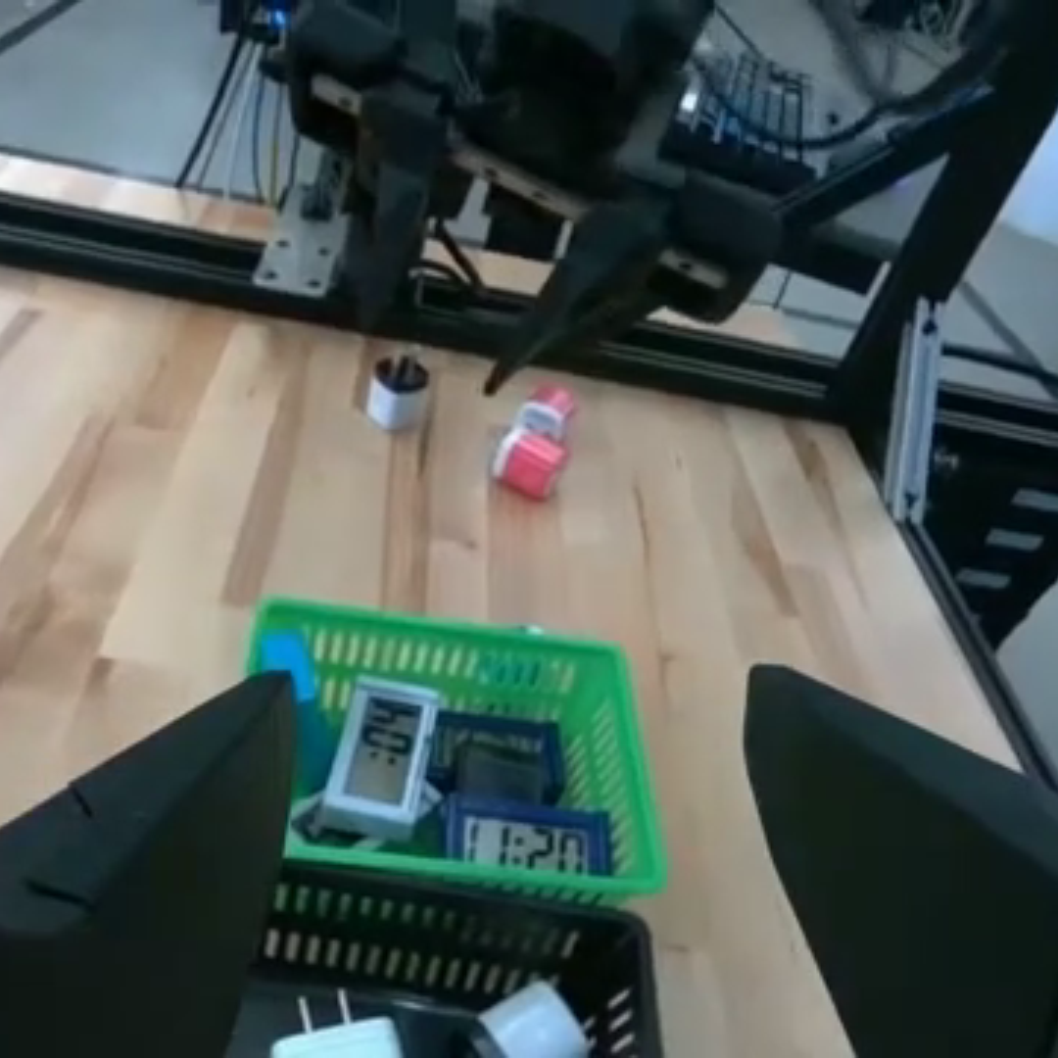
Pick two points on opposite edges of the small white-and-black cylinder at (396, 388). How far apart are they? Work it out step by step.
True size: about 4.5 cm
Edge pixels: (396, 354), (396, 427)
Size in the image = 427 - 354 = 73 px
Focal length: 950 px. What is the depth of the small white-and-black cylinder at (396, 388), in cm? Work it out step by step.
Depth = focal length * true size / size in the image = 950 * 4.5 / 73 = 58.6 cm
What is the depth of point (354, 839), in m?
0.354
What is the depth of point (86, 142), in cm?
292.1
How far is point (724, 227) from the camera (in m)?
0.326
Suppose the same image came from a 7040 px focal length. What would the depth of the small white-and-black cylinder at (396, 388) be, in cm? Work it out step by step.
Depth = focal length * true size / size in the image = 7040 * 4.5 / 73 = 434.0 cm
